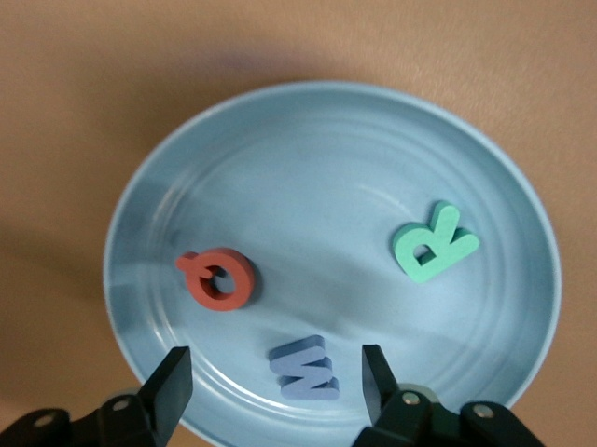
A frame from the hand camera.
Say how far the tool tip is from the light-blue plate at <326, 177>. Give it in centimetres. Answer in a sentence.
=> Distance from the claw tips to the light-blue plate at <326, 177> is estimated at 8.4 centimetres.
